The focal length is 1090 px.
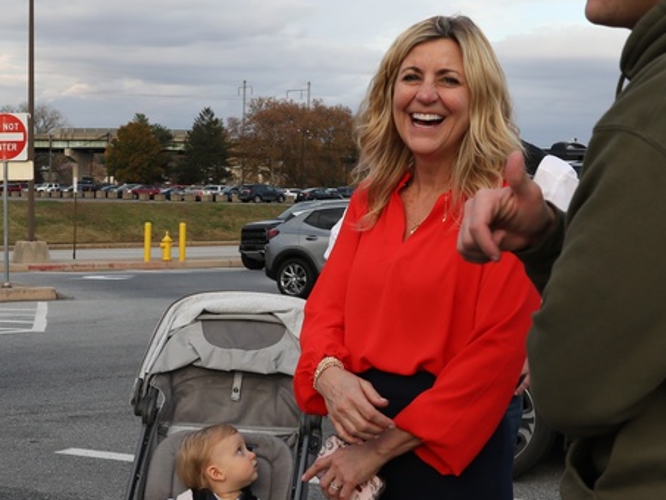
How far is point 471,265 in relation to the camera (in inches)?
104

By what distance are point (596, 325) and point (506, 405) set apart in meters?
1.15

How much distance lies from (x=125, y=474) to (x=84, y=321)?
8.11 meters

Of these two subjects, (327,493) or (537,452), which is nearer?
(327,493)

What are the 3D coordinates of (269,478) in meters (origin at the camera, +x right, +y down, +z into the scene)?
(-0.21, 0.74, 3.52)

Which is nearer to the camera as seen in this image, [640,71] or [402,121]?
[640,71]

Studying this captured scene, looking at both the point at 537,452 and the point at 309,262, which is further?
the point at 309,262

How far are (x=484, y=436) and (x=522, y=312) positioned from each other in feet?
1.02

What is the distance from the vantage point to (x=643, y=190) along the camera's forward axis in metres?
1.47

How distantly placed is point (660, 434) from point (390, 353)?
122cm

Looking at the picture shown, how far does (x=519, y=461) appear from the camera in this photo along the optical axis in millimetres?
6601

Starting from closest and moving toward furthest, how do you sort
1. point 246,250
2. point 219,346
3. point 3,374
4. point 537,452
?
point 219,346, point 537,452, point 3,374, point 246,250

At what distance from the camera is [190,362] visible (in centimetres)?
369

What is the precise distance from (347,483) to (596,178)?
134 centimetres

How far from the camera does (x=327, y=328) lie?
2889 millimetres

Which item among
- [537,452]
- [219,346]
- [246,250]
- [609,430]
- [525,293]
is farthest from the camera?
[246,250]

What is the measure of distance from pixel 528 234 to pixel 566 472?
1.29 feet

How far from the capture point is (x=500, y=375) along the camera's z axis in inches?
102

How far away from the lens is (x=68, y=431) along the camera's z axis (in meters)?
7.82

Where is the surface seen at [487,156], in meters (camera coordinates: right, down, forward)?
(0.39, -0.24, 2.78)

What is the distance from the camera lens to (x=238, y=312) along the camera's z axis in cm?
377

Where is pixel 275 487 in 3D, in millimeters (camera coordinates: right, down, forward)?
(-186, 770, 3502)

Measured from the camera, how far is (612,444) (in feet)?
5.32
